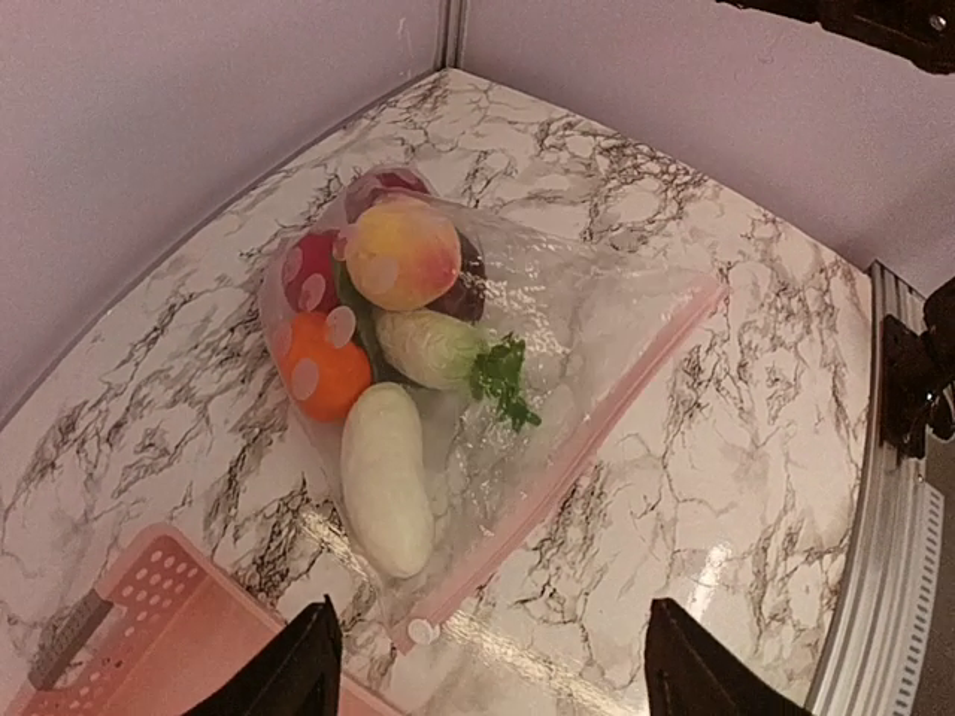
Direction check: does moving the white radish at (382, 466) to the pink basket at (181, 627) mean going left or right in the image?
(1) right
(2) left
2
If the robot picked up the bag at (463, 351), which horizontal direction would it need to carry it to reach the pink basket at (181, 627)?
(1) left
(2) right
1
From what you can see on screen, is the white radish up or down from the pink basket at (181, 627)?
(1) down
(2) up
2
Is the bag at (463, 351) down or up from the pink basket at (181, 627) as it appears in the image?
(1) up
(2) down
1
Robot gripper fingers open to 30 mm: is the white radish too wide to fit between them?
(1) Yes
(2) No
1
